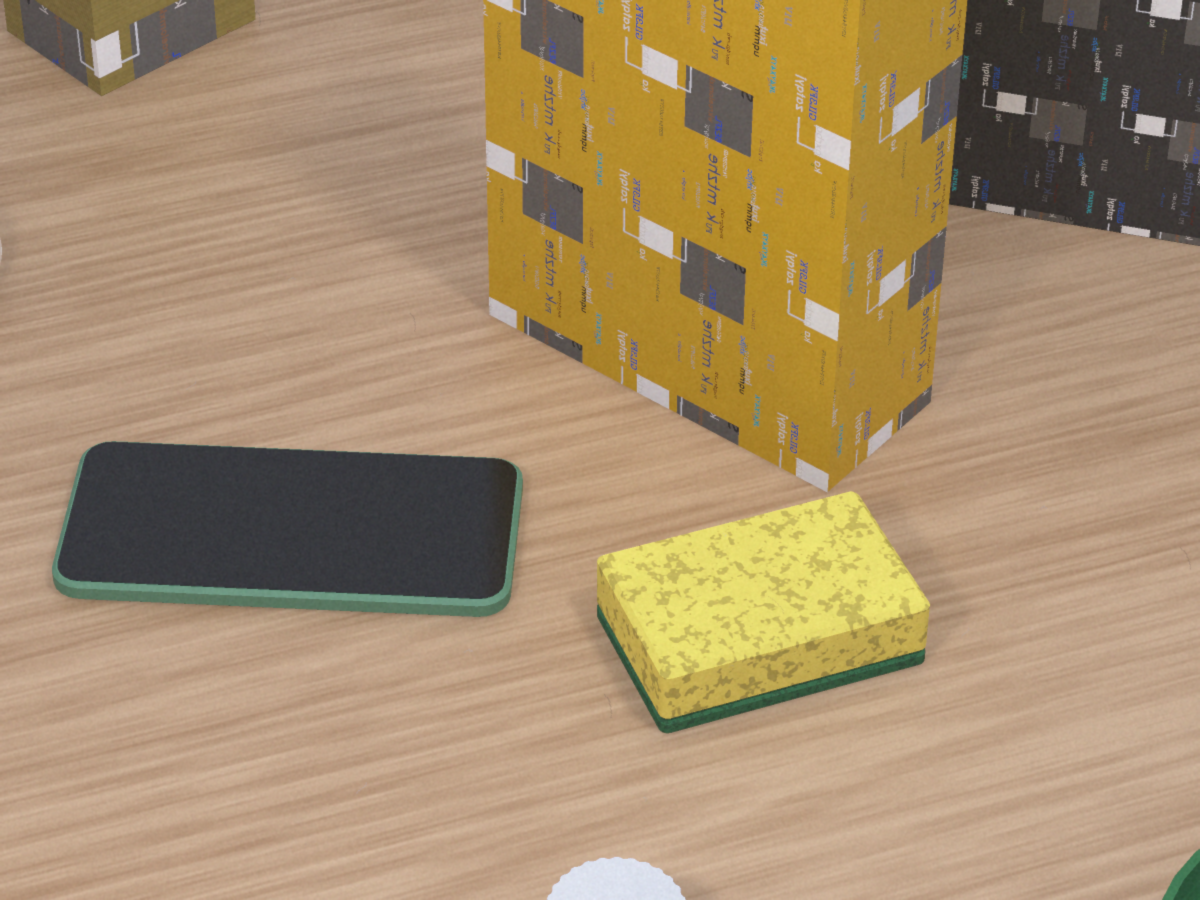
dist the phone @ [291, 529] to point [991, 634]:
9.6 inches
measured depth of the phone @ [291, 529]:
47.2 inches
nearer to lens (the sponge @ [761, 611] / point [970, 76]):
The sponge @ [761, 611]
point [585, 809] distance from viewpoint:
43.8 inches
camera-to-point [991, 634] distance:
46.2 inches
